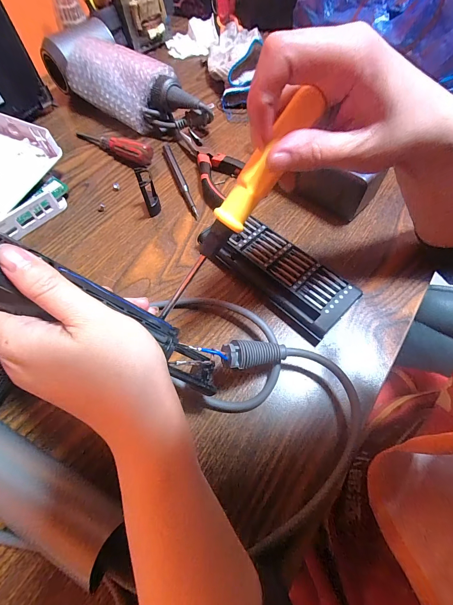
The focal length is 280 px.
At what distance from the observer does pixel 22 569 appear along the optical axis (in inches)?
6.77

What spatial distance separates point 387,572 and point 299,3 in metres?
0.621

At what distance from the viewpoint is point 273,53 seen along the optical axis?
0.120 meters

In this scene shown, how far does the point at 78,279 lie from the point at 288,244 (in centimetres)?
19.6

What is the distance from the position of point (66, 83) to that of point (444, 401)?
622 mm

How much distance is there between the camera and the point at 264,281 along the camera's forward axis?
0.261 metres

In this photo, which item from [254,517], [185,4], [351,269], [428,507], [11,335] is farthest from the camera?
[185,4]

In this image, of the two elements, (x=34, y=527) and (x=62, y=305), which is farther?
(x=34, y=527)

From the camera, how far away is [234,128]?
1.329 ft

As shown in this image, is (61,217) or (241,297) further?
(61,217)

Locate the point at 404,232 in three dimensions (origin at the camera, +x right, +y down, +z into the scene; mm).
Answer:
(191, -76, 300)

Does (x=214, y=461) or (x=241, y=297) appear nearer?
(x=214, y=461)

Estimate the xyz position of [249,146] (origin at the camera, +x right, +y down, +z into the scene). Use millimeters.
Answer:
(32, -214, 384)

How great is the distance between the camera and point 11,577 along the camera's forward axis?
170 mm

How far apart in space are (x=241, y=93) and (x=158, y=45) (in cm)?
25.2

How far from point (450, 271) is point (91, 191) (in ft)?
1.320

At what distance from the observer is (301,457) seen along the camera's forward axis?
0.656 ft

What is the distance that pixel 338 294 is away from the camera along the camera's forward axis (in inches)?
9.85

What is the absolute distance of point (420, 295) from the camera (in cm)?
26.3

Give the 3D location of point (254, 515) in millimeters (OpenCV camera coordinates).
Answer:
(18, 138, 182)

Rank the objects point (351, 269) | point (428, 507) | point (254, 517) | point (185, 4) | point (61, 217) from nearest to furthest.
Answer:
point (254, 517), point (428, 507), point (351, 269), point (61, 217), point (185, 4)

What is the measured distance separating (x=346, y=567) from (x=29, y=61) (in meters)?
0.708

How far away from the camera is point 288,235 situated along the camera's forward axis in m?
0.306
